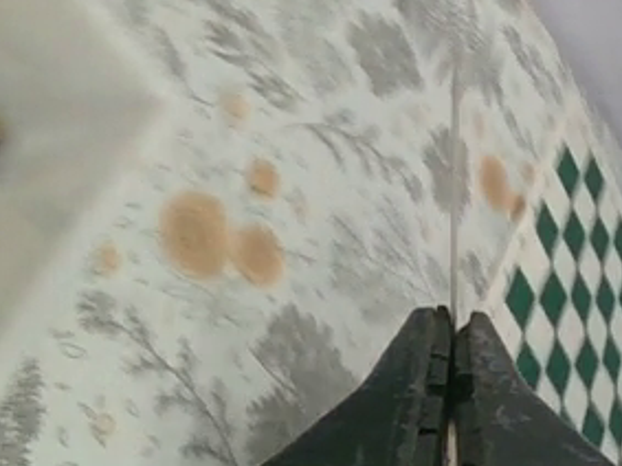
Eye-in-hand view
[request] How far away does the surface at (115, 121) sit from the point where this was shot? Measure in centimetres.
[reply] Roughly 32.3 cm
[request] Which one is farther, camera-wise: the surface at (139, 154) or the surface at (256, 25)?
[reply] The surface at (256, 25)
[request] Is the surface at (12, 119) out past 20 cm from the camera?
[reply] Yes
